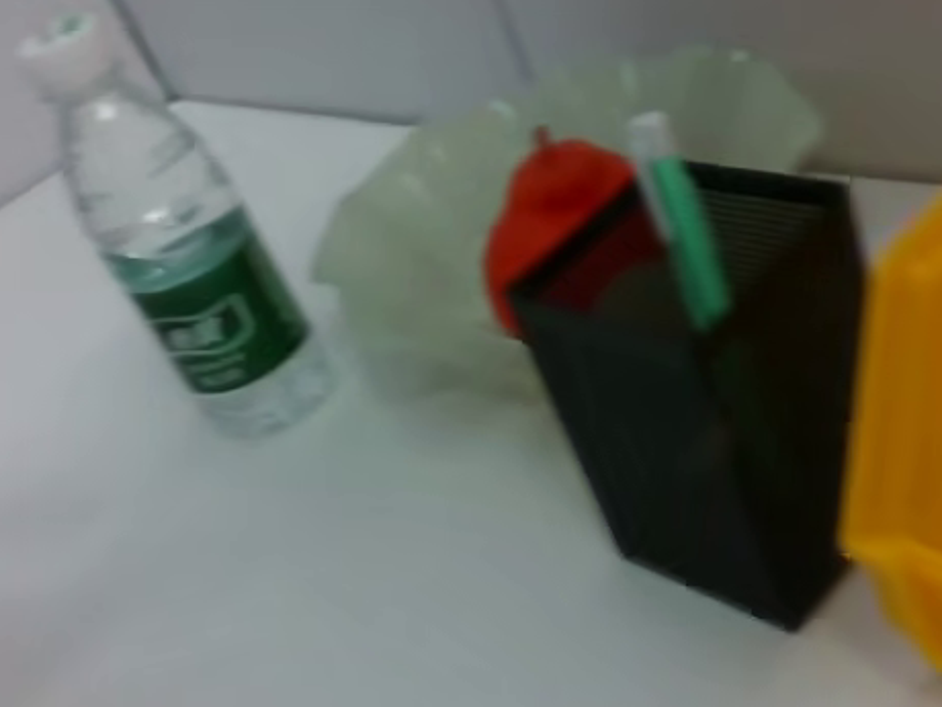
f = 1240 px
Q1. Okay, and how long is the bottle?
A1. 18.3 cm

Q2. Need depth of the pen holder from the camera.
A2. 31.9 cm

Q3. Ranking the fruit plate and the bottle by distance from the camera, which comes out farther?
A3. the fruit plate

